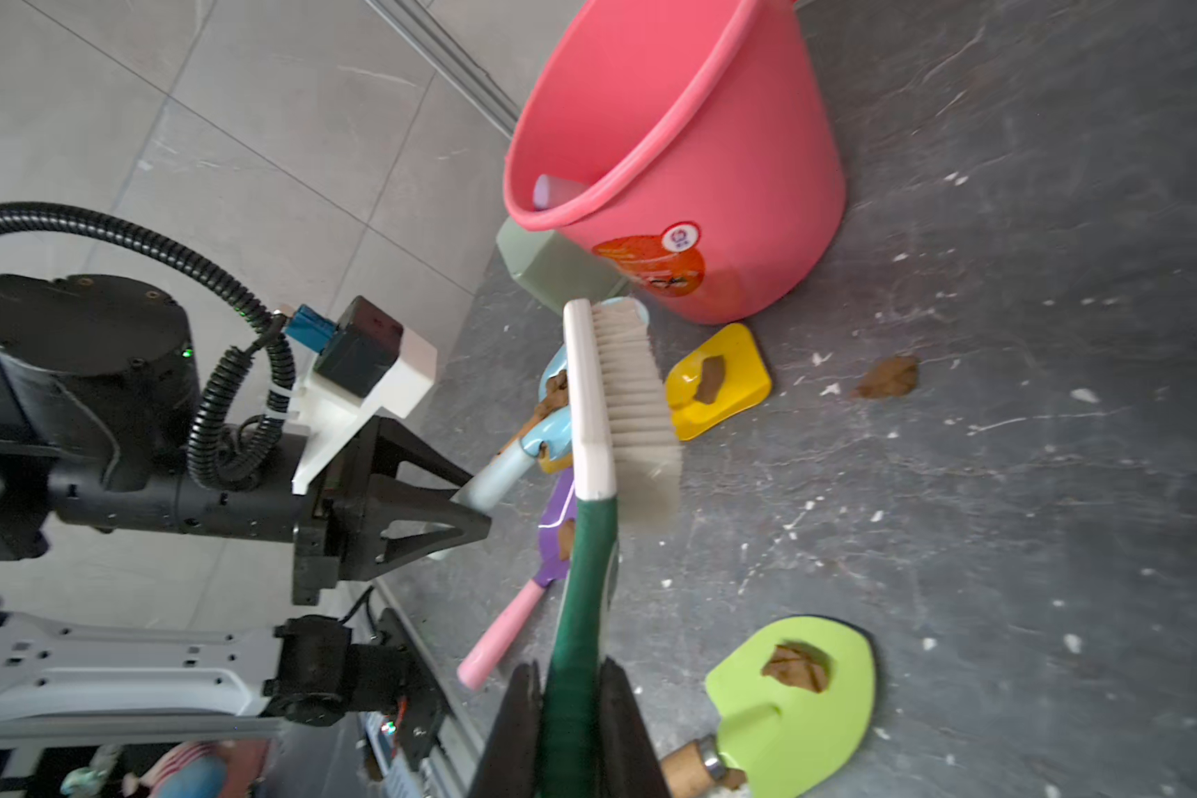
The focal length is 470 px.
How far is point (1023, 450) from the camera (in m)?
0.231
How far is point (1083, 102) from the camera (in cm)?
26.1
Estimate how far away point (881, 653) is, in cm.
24.3
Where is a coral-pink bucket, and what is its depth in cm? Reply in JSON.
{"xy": [673, 111], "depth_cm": 22.2}
